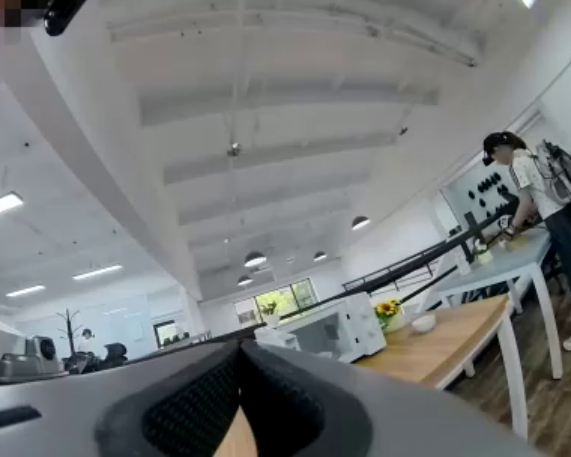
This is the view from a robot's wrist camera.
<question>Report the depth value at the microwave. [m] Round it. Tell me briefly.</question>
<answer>I'd say 1.0 m.</answer>
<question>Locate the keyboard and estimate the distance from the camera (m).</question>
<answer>I can't tell, because I don't see any keyboard.</answer>
